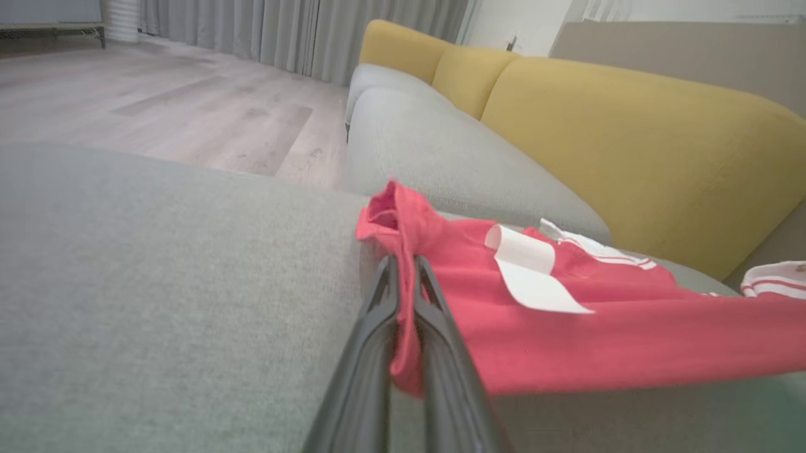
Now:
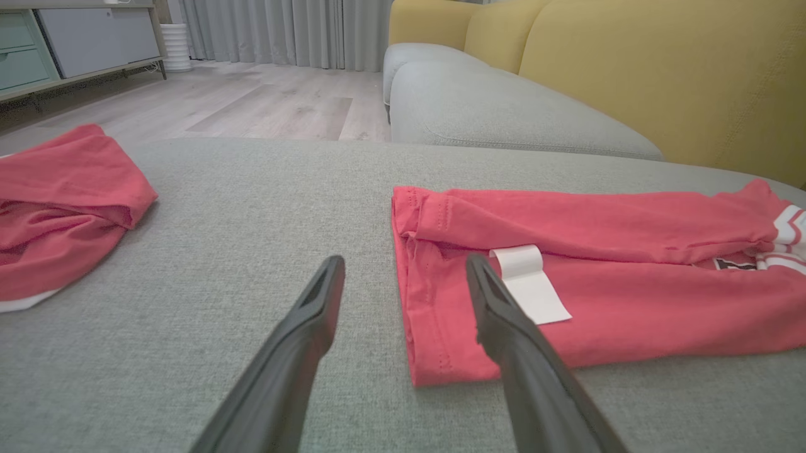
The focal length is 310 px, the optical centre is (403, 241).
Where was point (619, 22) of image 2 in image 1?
[580, 94]
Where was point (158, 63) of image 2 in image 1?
[99, 29]
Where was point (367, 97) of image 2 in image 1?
[329, 110]
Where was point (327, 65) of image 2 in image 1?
[293, 69]
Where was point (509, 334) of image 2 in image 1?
on the gripper
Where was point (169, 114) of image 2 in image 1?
[94, 89]
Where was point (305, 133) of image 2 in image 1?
[252, 139]
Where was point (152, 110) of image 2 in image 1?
[76, 81]
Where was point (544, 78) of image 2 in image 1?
[504, 130]
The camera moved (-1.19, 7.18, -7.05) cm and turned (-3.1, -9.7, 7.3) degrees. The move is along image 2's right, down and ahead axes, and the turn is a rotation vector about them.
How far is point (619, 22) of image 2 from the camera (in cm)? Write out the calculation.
Match in image 1: (580, 94)
Lens distortion: too large to triangulate
Depth by eye ≈ 86.9 cm
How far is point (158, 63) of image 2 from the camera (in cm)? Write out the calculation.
Match in image 1: (99, 29)
Lens distortion: too large to triangulate
Depth by eye ≈ 224.5 cm
